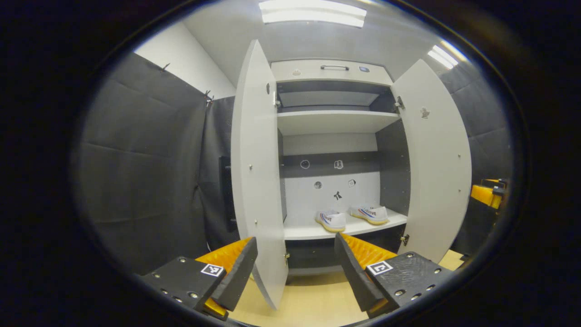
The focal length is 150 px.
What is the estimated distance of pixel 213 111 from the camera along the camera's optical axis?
1.141m

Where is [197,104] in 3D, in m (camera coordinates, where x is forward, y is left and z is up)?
(1.039, 0.879, 0.647)

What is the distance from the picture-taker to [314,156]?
76.4 centimetres

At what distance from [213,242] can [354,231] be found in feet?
3.552

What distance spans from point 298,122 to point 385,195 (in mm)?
615

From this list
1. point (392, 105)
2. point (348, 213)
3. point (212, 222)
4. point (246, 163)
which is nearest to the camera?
point (246, 163)

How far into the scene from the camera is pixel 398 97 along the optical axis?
410 millimetres

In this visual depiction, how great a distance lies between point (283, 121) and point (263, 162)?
0.326 metres

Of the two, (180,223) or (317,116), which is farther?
(180,223)

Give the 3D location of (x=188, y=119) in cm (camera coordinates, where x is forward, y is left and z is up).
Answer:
(93.5, 86.1, 43.1)

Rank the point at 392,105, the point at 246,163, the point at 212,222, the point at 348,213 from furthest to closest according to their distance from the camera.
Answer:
the point at 212,222 > the point at 348,213 > the point at 392,105 > the point at 246,163

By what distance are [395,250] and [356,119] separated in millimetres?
727

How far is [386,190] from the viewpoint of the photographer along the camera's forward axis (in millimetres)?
627

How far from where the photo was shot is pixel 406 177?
0.465 metres

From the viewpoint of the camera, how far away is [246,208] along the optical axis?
19.0cm

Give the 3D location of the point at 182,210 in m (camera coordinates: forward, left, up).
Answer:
(0.758, 0.767, -0.362)

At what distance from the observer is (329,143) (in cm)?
75.9

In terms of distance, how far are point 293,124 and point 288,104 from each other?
21.1 cm

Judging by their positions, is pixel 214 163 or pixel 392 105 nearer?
pixel 392 105

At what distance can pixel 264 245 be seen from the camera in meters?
0.244

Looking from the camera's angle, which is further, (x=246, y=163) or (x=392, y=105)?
(x=392, y=105)

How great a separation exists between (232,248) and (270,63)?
741 mm

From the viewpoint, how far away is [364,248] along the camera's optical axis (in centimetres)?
9.6
